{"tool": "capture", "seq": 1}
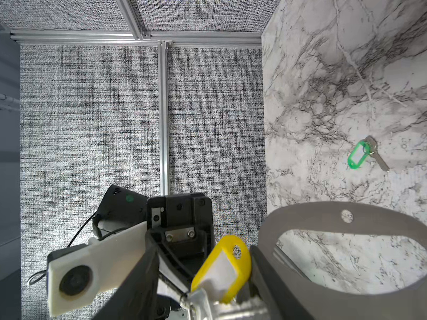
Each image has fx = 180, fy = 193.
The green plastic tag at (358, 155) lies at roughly 30 cm from the camera.
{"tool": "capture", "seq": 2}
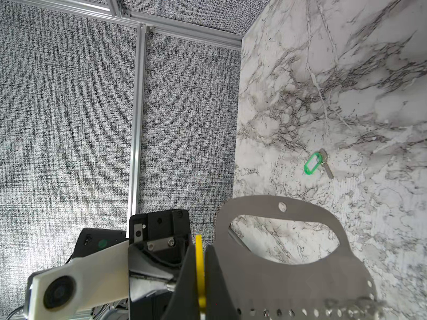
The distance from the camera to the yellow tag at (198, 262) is 8 cm.
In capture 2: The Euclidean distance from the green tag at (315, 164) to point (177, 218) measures 28 cm.
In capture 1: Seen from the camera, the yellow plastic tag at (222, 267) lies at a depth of 9 cm.
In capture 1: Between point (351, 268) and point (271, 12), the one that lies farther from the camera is point (271, 12).
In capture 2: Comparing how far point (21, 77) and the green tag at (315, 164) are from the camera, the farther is point (21, 77).
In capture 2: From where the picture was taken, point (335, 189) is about 31 cm away.
